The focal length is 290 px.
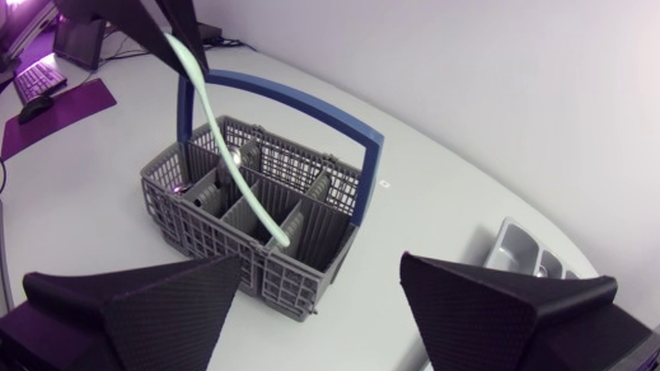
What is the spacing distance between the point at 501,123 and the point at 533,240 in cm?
30.0

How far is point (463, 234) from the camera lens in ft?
1.509

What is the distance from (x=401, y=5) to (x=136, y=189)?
68.5 cm

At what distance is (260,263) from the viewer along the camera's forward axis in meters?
0.241

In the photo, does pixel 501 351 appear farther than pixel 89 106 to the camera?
No

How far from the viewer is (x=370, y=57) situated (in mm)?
714

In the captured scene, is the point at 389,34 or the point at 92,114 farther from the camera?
the point at 389,34

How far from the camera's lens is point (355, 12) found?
0.670 m

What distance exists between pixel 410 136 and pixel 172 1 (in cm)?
63.9

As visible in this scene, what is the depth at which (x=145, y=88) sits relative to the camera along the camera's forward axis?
2.031 ft

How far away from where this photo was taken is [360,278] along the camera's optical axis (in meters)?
0.359

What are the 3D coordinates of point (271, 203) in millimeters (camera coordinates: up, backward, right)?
(-20, -306, -63)

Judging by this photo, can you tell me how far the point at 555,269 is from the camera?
0.375 meters

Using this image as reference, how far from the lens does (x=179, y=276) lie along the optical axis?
0.062m

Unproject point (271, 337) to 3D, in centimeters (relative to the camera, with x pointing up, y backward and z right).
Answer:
(-16.5, -27.8, -6.3)

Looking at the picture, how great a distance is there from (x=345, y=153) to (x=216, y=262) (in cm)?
49.3

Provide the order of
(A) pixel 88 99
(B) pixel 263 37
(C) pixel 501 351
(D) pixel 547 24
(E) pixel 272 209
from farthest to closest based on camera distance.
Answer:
(B) pixel 263 37, (A) pixel 88 99, (D) pixel 547 24, (E) pixel 272 209, (C) pixel 501 351
